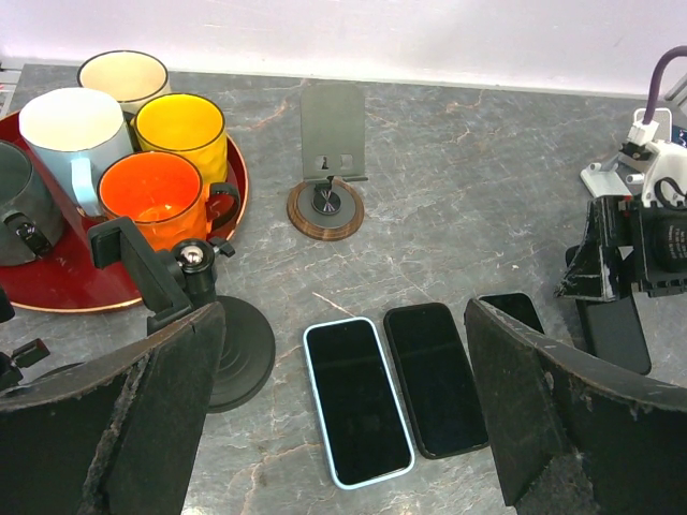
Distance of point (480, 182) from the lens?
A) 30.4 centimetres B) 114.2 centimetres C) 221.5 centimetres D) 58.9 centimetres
D

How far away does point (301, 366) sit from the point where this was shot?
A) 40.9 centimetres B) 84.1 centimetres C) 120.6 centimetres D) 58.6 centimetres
A

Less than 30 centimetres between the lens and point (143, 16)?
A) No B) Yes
A

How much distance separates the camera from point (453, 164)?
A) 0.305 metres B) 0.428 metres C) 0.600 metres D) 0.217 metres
C

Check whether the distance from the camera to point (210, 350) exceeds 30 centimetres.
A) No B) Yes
A

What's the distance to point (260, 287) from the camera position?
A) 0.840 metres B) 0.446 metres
B

